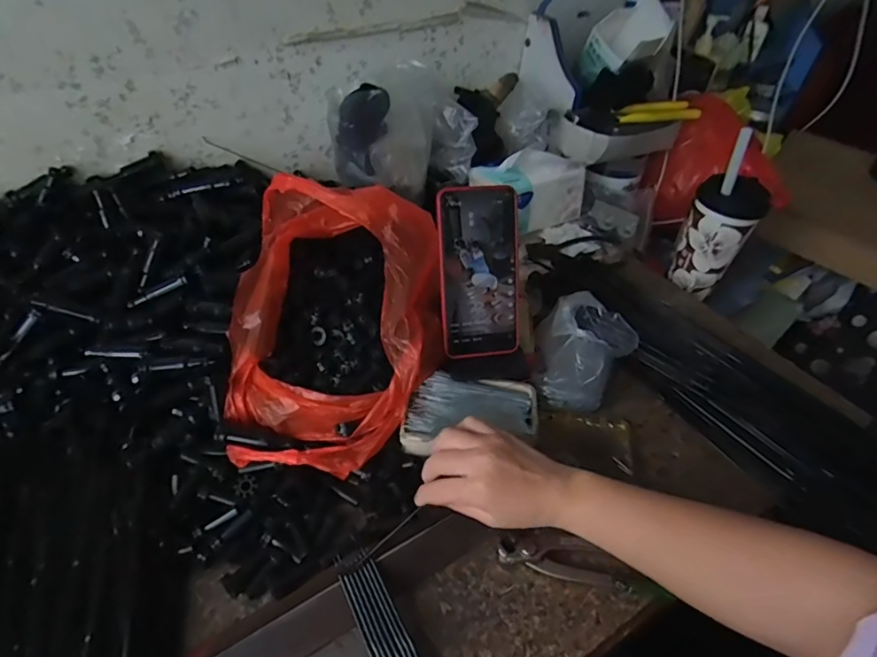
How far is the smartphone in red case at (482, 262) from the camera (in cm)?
49.7
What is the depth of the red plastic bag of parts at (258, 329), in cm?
48.7
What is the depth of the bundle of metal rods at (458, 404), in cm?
49.7
